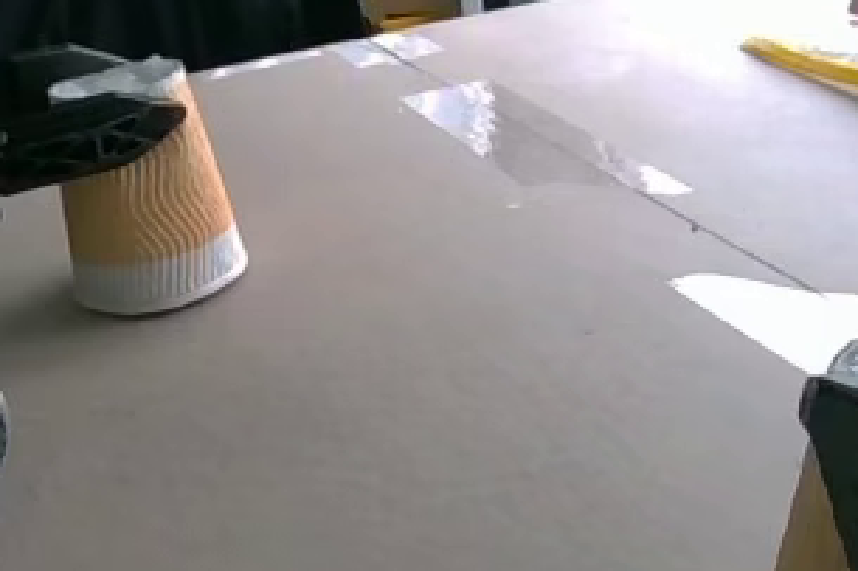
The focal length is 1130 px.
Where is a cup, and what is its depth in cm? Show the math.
Pixel: (150, 226)
Endpoints: (66, 210), (218, 168)
Size in pixels = sqrt((218 - 66)^2 + (210 - 168)^2) = 158 px
True size: about 6.1 cm
Distance = focal length * true size / size in pixels = 1130 * 6.1 / 158 = 43.6 cm
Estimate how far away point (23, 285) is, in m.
0.484
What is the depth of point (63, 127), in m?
0.403
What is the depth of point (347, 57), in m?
0.740
